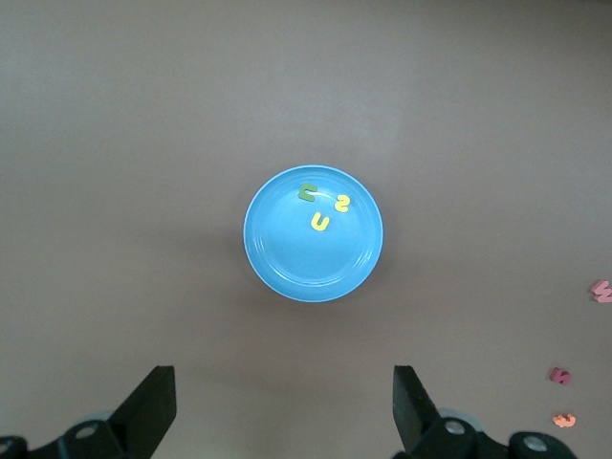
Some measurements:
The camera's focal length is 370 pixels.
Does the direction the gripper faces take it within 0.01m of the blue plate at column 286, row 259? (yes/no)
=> No.
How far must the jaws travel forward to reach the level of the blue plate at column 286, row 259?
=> About 0.387m.
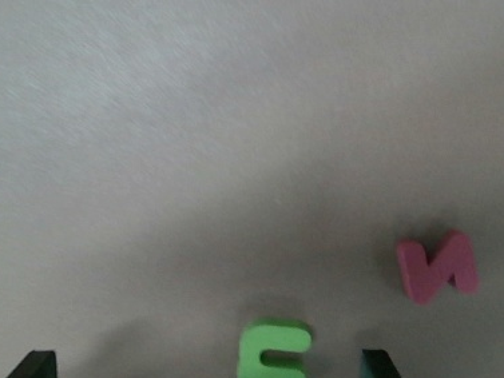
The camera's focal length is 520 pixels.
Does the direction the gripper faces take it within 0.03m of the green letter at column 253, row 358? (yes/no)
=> Yes.
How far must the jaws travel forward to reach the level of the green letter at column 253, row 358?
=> About 0.016m.
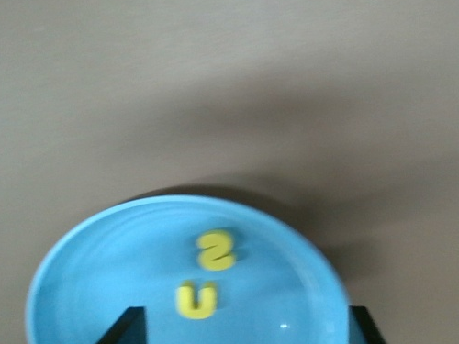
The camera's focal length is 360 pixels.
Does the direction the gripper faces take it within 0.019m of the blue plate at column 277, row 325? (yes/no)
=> No.
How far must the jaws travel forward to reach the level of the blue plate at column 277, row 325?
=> About 0.065m.
